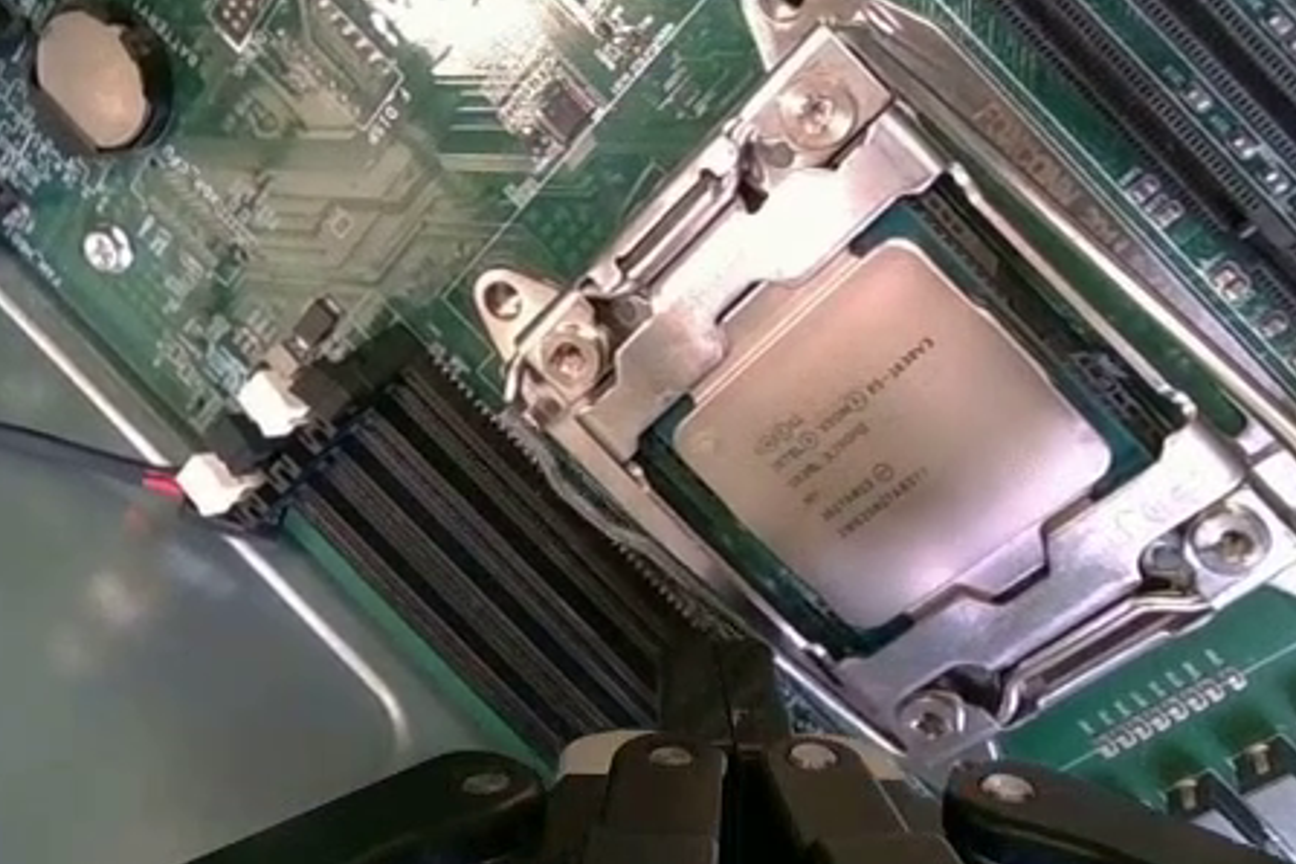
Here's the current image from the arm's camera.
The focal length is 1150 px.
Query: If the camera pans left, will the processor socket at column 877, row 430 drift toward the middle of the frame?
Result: no
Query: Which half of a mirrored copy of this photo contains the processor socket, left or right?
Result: left
